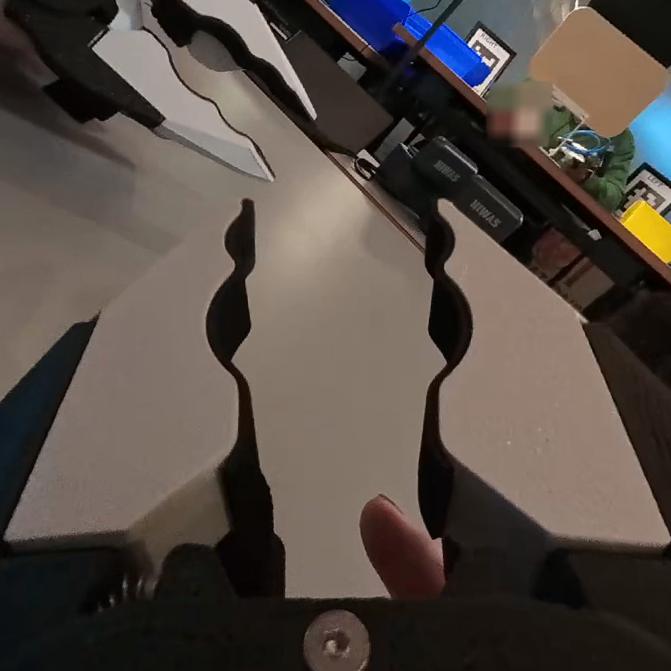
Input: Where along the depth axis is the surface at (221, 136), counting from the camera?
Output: About 257 millimetres from the camera.
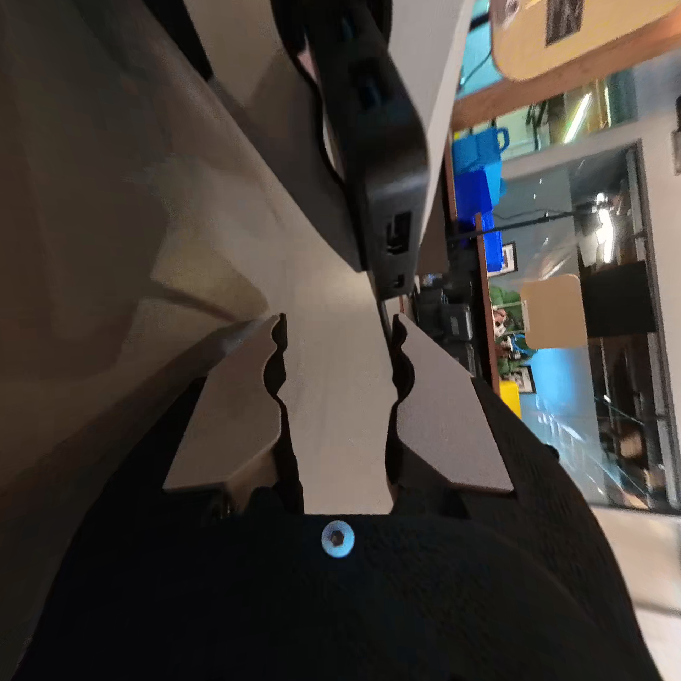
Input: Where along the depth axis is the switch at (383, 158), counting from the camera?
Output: About 51 millimetres from the camera.
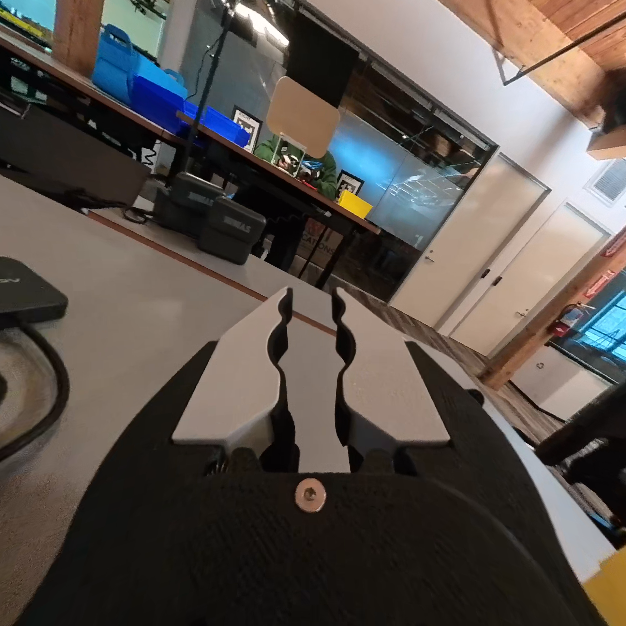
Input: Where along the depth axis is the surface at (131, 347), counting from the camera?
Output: About 190 millimetres from the camera.
